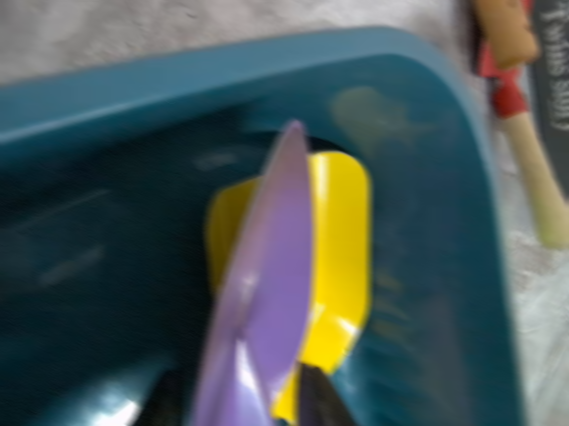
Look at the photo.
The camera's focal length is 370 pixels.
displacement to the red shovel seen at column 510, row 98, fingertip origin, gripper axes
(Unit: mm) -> 193 to the right, then 16 up, then 193 forward
